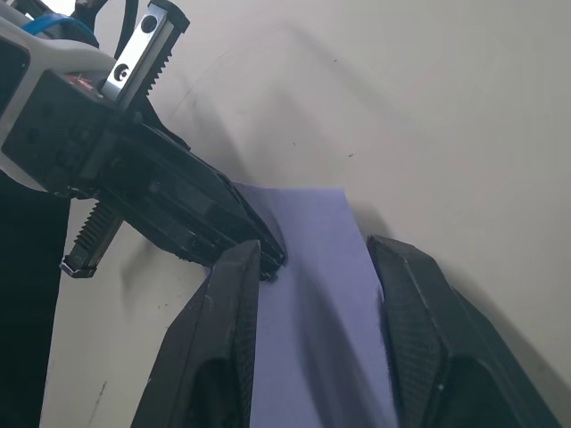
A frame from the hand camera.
A straight line from the sheet located at (312, 286) to the surface at (79, 175) would be 91mm long.
The vector from the surface at (354, 278) to the surface at (19, 133) has a length of 123mm.
The image puts the surface at (510, 268) at a depth of 88mm.
